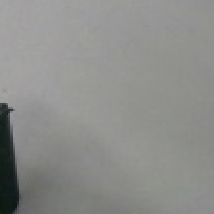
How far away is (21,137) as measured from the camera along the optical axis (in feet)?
0.368

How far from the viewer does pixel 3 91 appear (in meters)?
0.118

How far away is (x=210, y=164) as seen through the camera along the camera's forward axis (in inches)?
4.03

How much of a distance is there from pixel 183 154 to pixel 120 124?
1.7 cm

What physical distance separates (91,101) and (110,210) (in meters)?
0.027

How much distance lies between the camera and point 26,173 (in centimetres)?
10.8

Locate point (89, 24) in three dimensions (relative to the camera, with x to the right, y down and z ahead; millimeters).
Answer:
(-4, -22, 123)

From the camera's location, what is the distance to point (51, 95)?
4.55 inches

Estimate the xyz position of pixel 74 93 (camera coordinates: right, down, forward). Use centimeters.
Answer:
(-0.8, -0.3, 11.5)

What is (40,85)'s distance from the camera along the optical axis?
0.384 feet

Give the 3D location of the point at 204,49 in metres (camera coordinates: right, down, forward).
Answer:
(0.025, -0.015, 0.115)

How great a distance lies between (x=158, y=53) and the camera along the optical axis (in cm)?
11.6

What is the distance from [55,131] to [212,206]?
41 millimetres

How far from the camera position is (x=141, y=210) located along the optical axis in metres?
0.101

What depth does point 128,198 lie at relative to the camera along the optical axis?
0.336 feet
